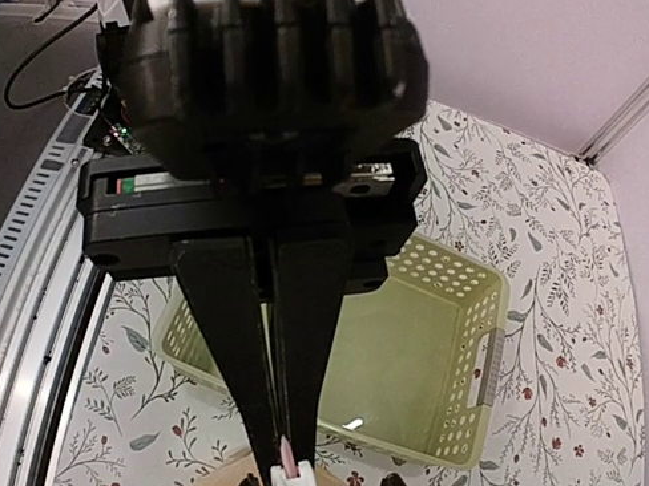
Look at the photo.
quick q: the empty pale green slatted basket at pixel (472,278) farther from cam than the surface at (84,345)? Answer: yes
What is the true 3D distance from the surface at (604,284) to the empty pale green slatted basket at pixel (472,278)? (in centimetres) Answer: The distance is about 30.0 centimetres.
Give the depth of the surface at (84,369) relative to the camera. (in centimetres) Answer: Roughly 38.0 centimetres from the viewpoint.
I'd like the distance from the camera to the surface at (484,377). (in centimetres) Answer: Its depth is about 39.2 centimetres.
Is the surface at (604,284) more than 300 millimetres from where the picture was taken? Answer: yes
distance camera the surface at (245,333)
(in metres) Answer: Maybe 0.108 metres.
